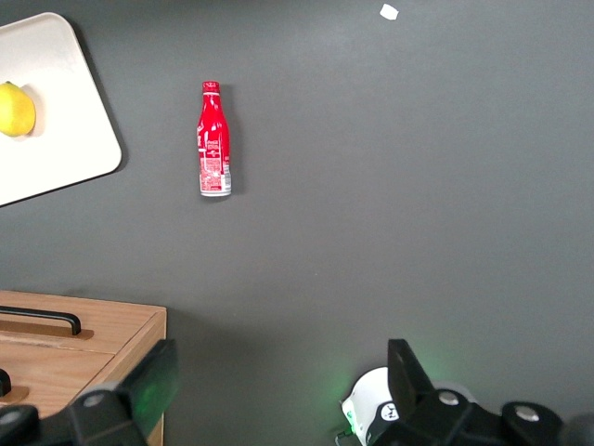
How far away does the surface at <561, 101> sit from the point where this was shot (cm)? ~62.4 cm.
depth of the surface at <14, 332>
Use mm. ~535 mm.
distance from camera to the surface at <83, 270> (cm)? ~67.2 cm.
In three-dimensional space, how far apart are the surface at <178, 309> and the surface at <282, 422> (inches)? ~12.6 in.
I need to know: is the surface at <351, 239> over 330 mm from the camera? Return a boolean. True
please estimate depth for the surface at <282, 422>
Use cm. ~74.1 cm.
